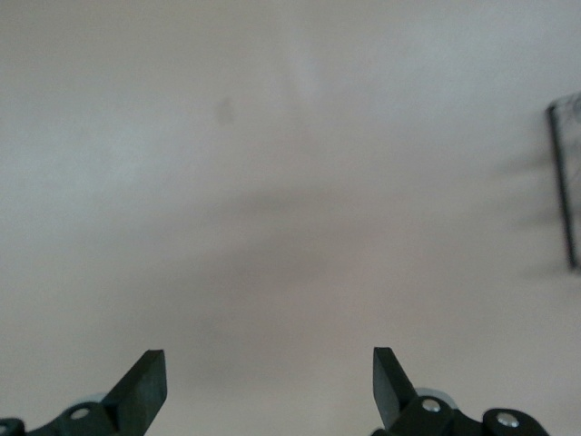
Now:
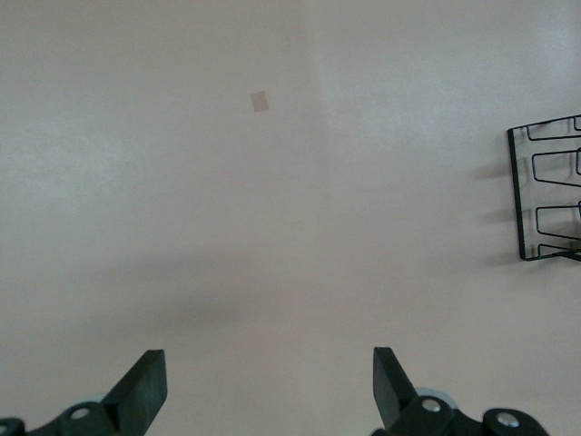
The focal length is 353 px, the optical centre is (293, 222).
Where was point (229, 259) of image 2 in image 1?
[219, 284]
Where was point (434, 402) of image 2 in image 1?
on the gripper
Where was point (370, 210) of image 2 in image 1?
[370, 222]
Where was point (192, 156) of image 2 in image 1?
[164, 179]
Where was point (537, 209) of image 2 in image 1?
out of view
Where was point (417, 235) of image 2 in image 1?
[430, 248]
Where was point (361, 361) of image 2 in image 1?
hidden
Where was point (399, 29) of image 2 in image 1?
out of view
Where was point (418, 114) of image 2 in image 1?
[421, 100]
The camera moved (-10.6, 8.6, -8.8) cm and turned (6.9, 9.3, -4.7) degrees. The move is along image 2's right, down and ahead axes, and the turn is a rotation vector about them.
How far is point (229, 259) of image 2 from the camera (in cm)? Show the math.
Match in image 1: (219, 284)
Lens distortion: small
Without the rotation = (219, 284) rotated by (-6.9, -9.3, 4.7) degrees = (146, 324)
Shift in x = 146 − 229 = -83 px
Pixels from centre = 146 − 293 = -147 px
Depth = (focal length × move right − pixels from centre × move ahead) / shift = (353 × (-10.6) − (-147) × (-8.8)) / (-83) = (-3741.8 − 1293.6) / (-83) = -5035.4 / (-83) = 60.7 cm
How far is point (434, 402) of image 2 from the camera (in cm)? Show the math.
Match in image 1: it moves with the camera, so can't triangulate
Depth ≈ 10.2 cm
